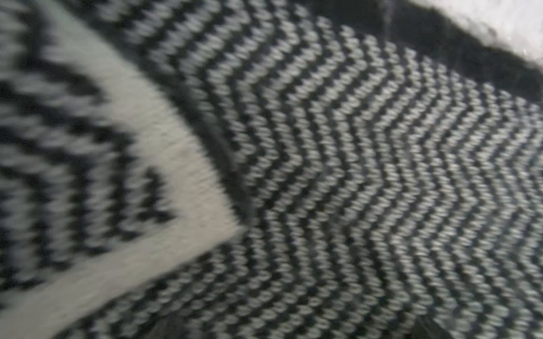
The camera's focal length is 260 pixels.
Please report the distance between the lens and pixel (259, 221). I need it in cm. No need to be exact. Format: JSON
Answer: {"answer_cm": 10}
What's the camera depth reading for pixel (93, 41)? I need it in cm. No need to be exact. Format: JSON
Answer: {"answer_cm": 8}
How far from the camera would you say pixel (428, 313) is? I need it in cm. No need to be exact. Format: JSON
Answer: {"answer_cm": 10}
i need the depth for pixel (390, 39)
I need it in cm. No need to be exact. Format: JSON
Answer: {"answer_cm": 11}
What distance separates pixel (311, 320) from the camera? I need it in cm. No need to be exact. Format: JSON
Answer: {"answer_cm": 10}
